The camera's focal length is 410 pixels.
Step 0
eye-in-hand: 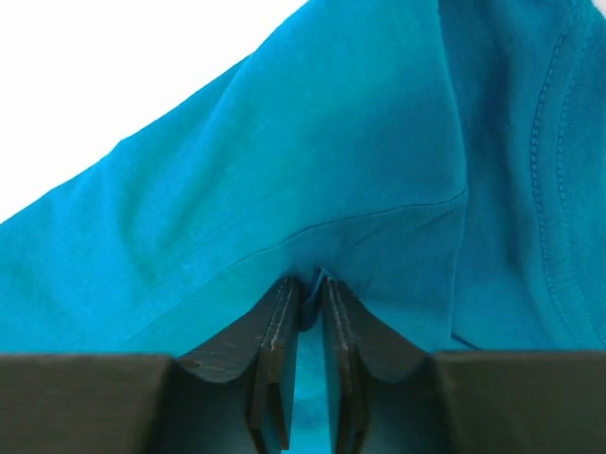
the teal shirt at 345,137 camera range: 12.1 cm
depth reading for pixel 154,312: 15.6 cm
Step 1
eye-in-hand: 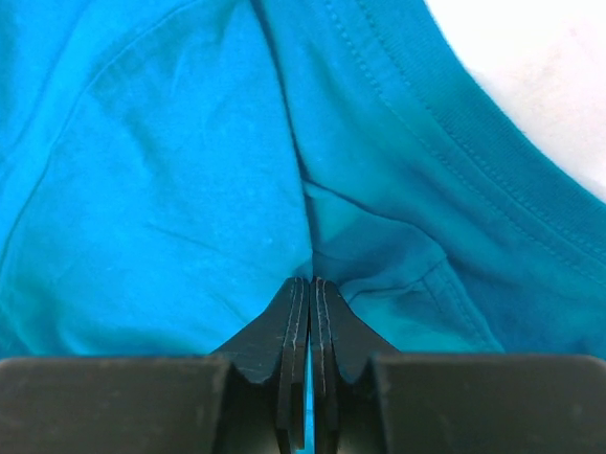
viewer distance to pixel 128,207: 16.5 cm
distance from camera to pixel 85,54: 14.8 cm
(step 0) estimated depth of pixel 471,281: 14.0 cm
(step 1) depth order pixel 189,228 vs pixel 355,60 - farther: pixel 189,228
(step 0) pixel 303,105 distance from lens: 11.7 cm
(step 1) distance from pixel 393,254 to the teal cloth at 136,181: 10.1 cm
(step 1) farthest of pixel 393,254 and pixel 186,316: pixel 186,316
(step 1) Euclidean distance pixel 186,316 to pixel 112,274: 3.8 cm
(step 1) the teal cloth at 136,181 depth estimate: 16.0 cm
